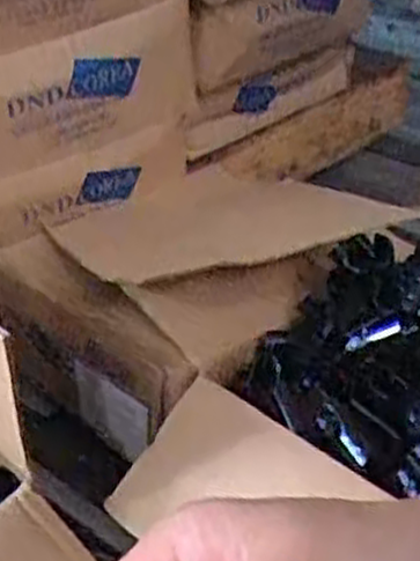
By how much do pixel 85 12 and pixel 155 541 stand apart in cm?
78.5

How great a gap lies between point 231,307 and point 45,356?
20.8 cm

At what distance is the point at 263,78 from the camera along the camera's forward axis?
1.271 m

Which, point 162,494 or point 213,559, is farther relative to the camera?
point 162,494

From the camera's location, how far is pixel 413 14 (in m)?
2.273

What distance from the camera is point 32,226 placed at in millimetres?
1000

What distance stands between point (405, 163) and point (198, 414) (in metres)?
0.958

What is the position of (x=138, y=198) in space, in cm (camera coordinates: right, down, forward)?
(-9.3, -10.6, 118.9)

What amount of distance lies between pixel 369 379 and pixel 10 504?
292 mm

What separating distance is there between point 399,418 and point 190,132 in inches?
23.55

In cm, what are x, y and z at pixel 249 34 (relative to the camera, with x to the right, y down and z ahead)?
(5.1, -32.0, 119.4)

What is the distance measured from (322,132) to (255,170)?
191 millimetres

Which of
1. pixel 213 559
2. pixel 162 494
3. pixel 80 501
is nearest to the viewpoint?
pixel 213 559

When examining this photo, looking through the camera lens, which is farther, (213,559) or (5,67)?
(5,67)

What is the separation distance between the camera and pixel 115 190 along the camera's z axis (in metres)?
1.038

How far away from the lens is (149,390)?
0.835 metres

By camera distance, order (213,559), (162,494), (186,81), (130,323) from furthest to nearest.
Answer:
1. (186,81)
2. (130,323)
3. (162,494)
4. (213,559)

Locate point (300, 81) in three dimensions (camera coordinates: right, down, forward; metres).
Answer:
(0.129, -0.286, 1.319)

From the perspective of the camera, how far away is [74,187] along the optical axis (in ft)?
3.414

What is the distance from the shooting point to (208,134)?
1212mm

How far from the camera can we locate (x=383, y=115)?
1.507m

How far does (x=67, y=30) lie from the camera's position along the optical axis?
0.952 metres

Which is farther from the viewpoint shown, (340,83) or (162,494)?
(340,83)
